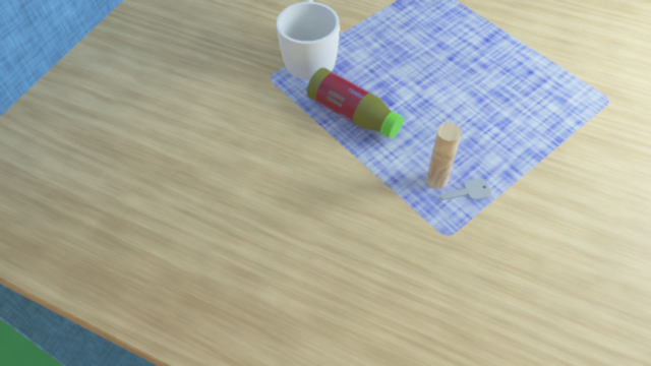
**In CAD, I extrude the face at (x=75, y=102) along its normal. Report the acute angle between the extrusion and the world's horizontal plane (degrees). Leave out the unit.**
90

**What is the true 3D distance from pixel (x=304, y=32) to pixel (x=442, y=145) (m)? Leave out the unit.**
0.289

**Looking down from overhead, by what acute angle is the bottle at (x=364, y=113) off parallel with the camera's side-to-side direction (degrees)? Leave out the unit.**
38

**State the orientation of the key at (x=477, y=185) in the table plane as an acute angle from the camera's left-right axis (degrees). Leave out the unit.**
13

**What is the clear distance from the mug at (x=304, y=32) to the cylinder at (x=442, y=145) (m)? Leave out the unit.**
0.196

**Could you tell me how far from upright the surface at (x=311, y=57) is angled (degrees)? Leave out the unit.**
3

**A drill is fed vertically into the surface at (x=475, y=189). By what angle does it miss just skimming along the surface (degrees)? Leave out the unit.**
90

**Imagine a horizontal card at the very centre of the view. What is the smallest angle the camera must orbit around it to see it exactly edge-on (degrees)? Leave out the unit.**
56

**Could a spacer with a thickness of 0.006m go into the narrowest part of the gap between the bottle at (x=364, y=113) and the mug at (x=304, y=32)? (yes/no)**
yes

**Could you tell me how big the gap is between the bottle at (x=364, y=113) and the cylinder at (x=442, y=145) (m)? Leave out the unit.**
0.060

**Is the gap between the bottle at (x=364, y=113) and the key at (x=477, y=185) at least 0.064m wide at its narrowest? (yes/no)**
yes

